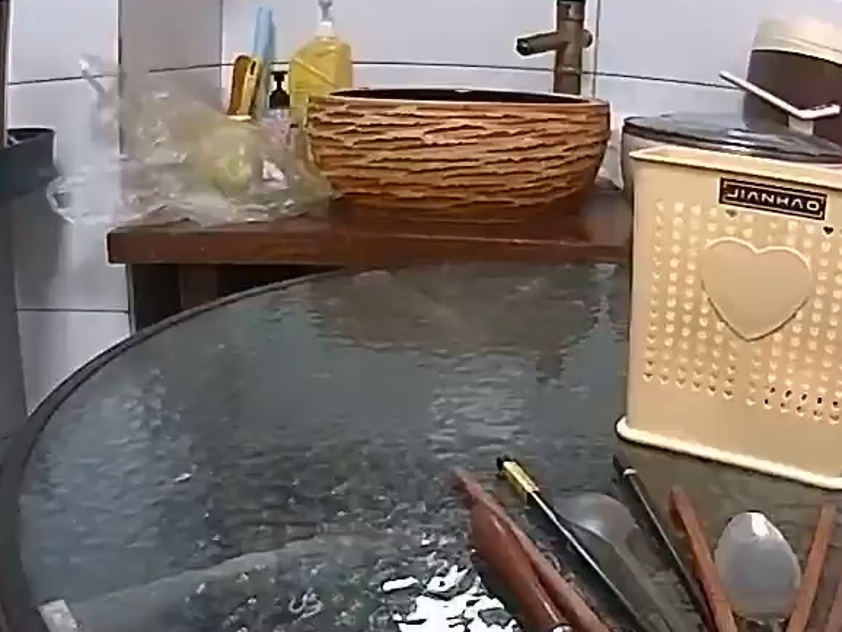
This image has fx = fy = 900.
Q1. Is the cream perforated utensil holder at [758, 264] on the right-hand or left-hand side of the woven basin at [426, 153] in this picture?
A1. right

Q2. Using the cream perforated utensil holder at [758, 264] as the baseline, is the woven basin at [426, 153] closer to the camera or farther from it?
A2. farther

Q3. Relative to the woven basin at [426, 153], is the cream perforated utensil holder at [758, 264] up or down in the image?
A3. down

